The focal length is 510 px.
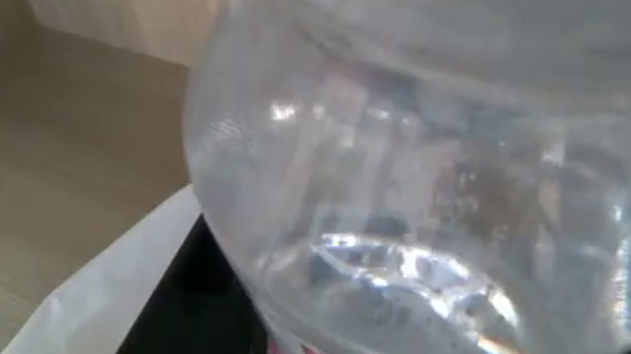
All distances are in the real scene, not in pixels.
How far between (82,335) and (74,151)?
30.8 cm

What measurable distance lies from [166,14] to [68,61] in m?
0.159

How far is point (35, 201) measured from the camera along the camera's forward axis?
0.484 meters

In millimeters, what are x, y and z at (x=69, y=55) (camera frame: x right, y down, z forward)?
(-313, -156, 665)

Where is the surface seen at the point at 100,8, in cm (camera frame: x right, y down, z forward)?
(-26.4, -20.9, 63.9)

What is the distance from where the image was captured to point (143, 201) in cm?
47.8

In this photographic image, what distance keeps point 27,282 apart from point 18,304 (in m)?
0.020

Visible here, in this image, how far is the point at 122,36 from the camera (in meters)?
0.656

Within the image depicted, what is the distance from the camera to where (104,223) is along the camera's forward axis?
18.13 inches

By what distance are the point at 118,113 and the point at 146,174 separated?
0.112 metres

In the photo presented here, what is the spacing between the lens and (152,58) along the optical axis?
65.6 cm

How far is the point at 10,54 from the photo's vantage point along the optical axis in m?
0.671

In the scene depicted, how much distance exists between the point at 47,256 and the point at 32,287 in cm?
3.0

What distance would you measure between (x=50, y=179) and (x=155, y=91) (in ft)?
0.517

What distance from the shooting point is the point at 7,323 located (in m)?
0.397

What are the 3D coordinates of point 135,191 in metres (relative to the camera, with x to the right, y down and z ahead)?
(-0.167, 0.013, 0.487)

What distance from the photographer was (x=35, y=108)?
58.6 centimetres

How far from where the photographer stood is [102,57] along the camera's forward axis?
66.0 cm
